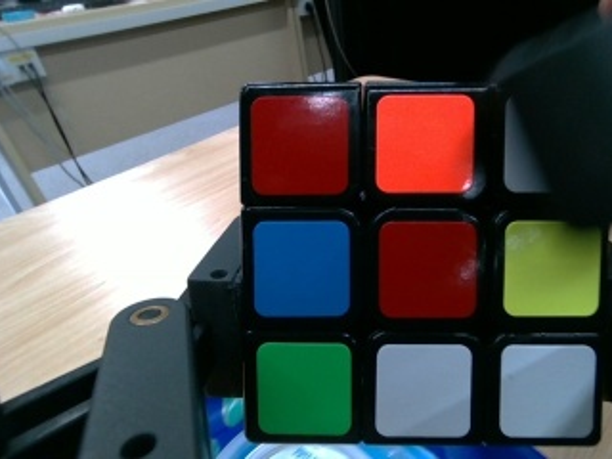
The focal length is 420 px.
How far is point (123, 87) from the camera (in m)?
1.40
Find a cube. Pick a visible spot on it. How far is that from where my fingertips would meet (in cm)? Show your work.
Where the fingertips would meet: pixel (396, 237), depth: about 11.2 cm
Cube: pixel (423, 278), depth: about 6.7 cm
Ahead = object depth - fingertip depth = 6.7 - 11.2 = -4.5 cm
Right of the fingertips: about 0.0 cm
Down from the fingertips: about 0.6 cm
Total distance = sqrt(ahead^2 + right^2 + down^2) = sqrt((-4.5)^2 + 0.0^2 + 0.6^2) = 4.5 cm
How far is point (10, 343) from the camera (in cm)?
26.2
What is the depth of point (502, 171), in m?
0.06
